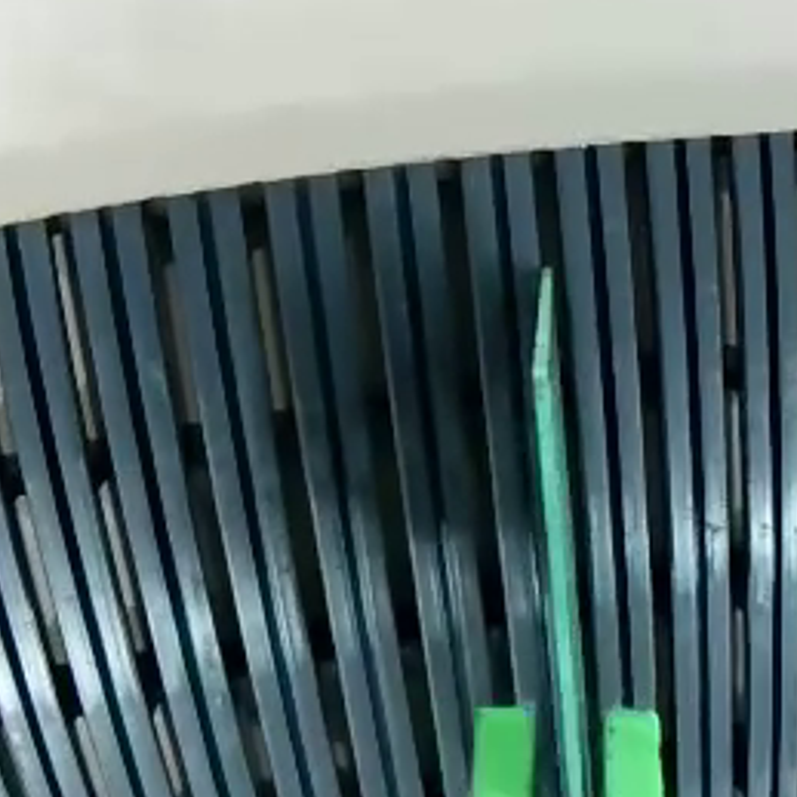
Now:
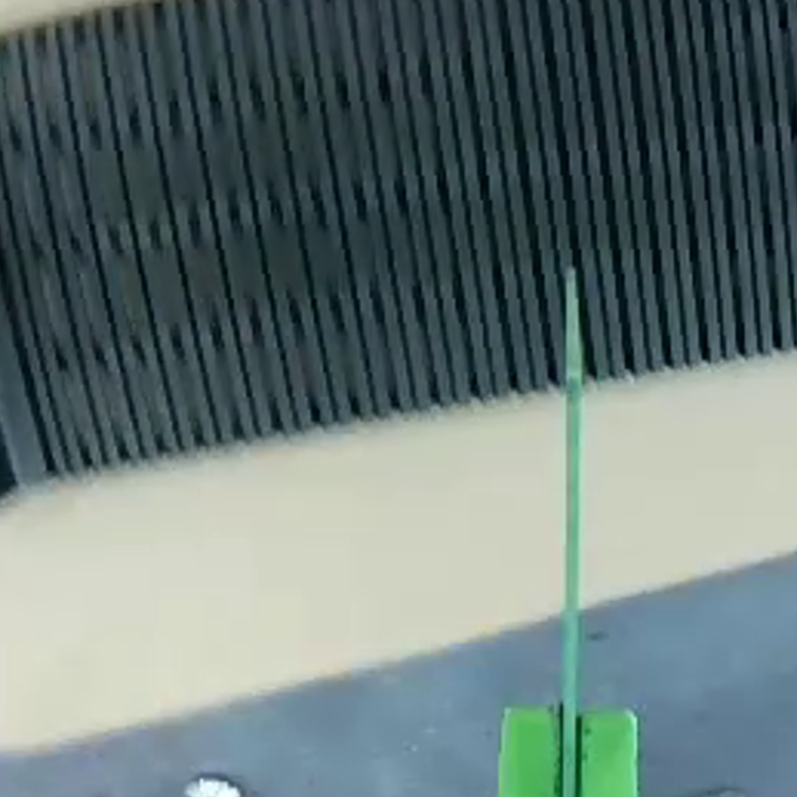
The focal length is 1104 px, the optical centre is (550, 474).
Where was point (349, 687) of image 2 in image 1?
out of view
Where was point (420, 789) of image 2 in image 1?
out of view
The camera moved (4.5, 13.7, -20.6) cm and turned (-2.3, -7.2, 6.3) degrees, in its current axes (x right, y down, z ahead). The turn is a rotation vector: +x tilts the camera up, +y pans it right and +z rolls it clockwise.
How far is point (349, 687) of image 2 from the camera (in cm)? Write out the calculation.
Match in image 1: out of view, so can't triangulate
Estimated depth ≈ 147.5 cm
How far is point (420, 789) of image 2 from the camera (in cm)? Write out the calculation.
Match in image 1: out of view, so can't triangulate
Estimated depth ≈ 154.1 cm
